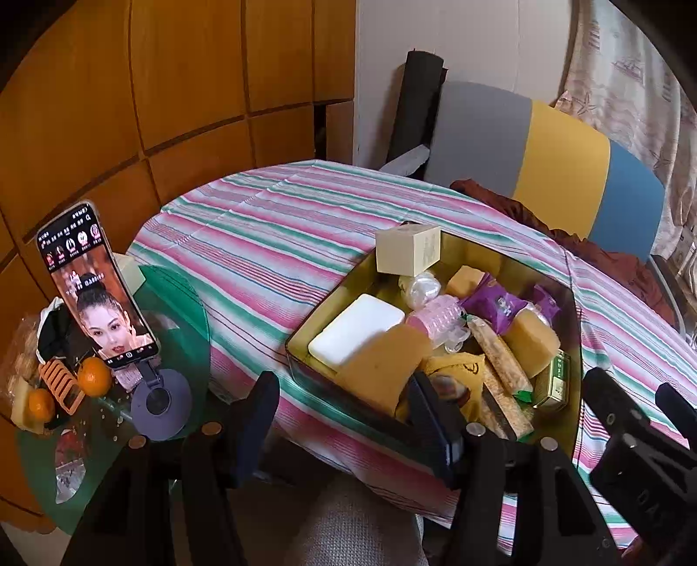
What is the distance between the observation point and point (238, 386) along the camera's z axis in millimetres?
256

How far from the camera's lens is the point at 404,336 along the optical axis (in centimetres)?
22.4

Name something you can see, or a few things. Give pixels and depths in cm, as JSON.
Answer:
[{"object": "stand", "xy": [170, 415], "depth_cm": 22.4}, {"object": "white bar", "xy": [357, 333], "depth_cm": 27.0}, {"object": "cream box", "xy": [409, 256], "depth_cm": 29.6}, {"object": "gold tin tray", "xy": [305, 337], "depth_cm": 25.0}]

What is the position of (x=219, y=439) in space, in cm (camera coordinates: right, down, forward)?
(-3.8, 4.1, 6.9)

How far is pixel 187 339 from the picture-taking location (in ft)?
0.963

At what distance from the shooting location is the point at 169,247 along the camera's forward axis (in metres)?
0.424

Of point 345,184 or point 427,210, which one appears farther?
point 345,184

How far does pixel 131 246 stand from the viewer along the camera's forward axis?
1.481ft

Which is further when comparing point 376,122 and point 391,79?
point 376,122

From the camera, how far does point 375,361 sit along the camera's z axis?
210 mm

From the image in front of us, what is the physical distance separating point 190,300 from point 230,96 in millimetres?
687

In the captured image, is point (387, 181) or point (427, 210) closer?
point (427, 210)

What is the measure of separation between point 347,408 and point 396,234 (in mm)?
195

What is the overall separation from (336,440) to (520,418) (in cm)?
17.4

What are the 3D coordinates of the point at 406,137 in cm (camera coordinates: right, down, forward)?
(28.9, -75.2, 101.8)

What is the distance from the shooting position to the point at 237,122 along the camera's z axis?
663mm

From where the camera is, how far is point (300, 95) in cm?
82.2

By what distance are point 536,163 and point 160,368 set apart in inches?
48.39
